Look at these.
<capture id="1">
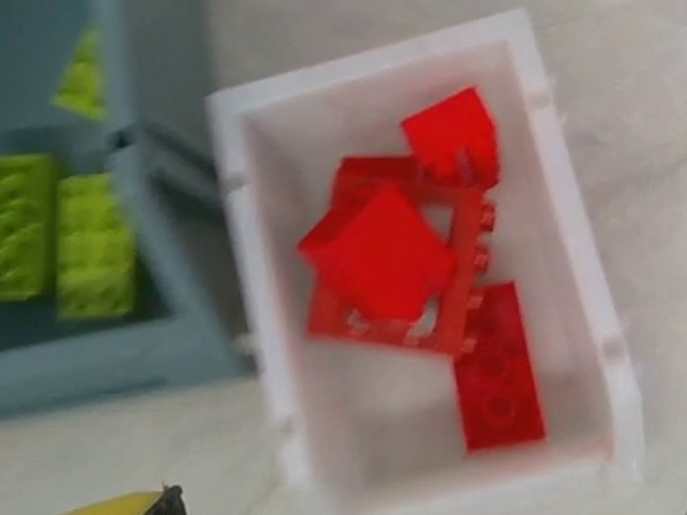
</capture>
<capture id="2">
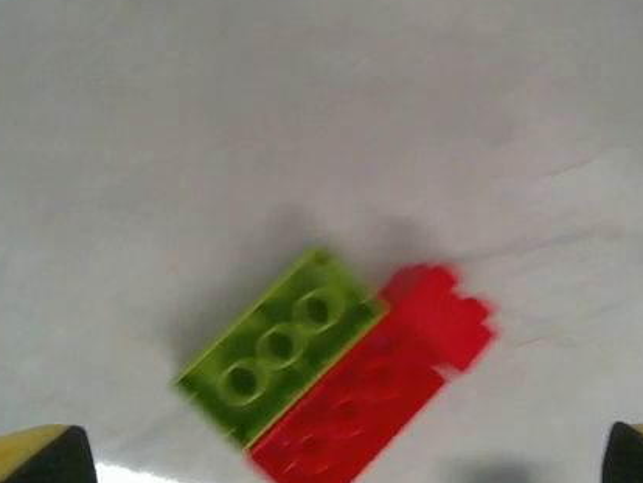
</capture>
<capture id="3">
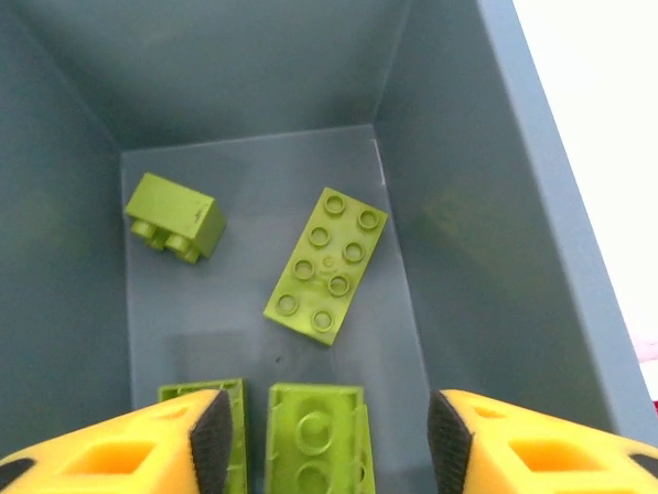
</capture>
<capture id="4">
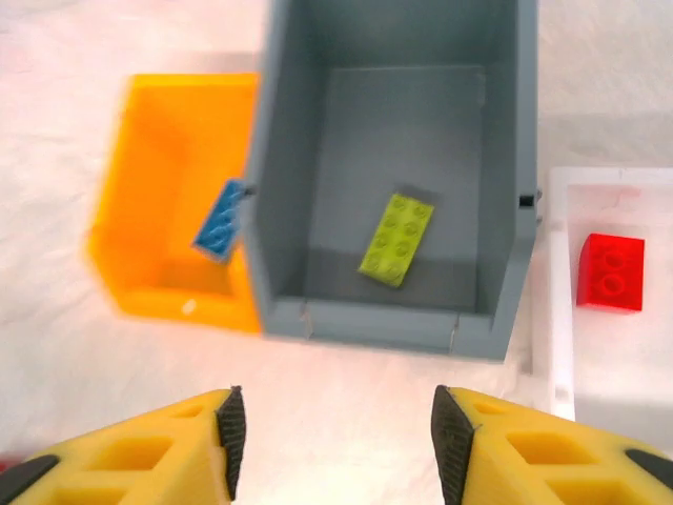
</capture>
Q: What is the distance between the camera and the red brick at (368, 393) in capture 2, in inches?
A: roughly 7.8 inches
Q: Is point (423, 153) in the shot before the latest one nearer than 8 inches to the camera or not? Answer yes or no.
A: yes
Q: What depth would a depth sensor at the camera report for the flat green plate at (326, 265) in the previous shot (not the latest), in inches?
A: roughly 7.3 inches
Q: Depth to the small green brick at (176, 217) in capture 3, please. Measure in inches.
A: roughly 6.9 inches
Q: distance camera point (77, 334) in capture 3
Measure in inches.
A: roughly 5.9 inches
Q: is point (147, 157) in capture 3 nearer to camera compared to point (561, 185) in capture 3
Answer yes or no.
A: no
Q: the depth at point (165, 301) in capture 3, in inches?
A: roughly 7.7 inches
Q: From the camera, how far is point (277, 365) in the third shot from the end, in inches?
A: roughly 7.6 inches
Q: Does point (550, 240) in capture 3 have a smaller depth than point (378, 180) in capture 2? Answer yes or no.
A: yes
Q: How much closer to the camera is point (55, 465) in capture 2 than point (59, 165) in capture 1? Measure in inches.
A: 11.4 inches
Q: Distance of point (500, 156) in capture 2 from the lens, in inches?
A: roughly 9.0 inches
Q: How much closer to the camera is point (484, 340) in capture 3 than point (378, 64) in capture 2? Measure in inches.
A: 3.4 inches
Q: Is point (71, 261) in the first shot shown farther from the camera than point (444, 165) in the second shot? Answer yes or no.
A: yes
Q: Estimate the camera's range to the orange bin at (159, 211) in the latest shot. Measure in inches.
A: roughly 13.5 inches
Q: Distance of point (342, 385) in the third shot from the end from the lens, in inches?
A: roughly 7.7 inches
